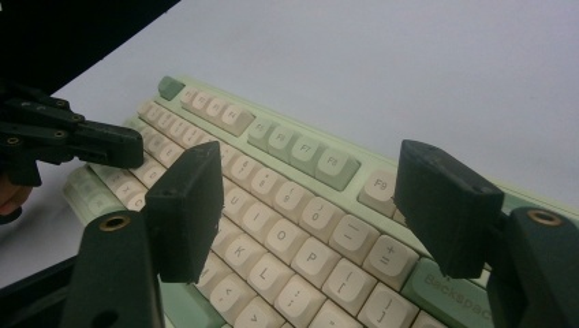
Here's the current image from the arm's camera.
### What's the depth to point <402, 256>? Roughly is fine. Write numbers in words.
five inches

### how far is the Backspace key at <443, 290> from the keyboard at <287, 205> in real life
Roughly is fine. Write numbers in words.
three inches

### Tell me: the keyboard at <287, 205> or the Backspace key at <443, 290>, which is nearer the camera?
the Backspace key

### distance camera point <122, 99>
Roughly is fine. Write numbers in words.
fourteen inches

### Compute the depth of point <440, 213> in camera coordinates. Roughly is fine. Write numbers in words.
three inches

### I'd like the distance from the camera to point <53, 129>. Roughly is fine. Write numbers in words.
seven inches

